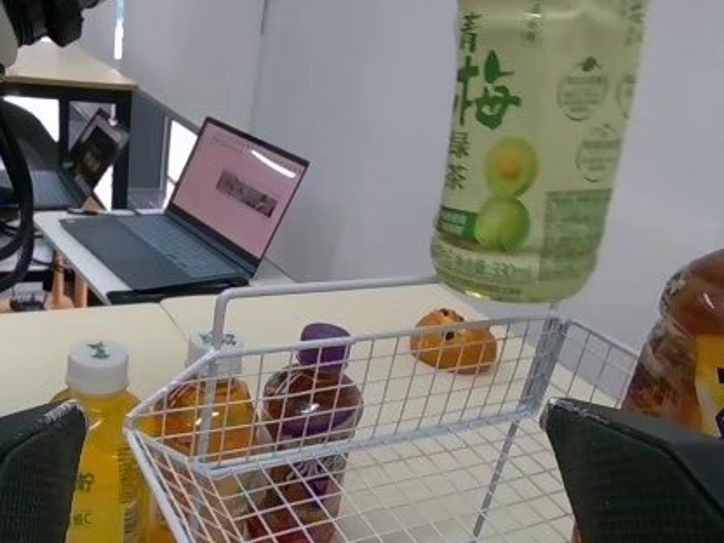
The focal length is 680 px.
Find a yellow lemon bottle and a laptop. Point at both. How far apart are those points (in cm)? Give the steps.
Yellow lemon bottle: at (108, 533), depth ≈ 35.2 cm
Laptop: at (239, 181), depth ≈ 119.5 cm
Difference in the image plane ≈ 40.0 cm
Depth difference = 119.5 - 35.2 = 84.3 cm
Straight-line distance = √(difference in the image plane² + depth difference²) = √(40.0² + 84.3²) = 93.3 cm
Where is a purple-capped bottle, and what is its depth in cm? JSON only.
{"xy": [308, 402], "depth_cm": 39.3}
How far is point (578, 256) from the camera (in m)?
0.23
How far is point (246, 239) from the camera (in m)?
1.16
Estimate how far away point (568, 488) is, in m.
0.10
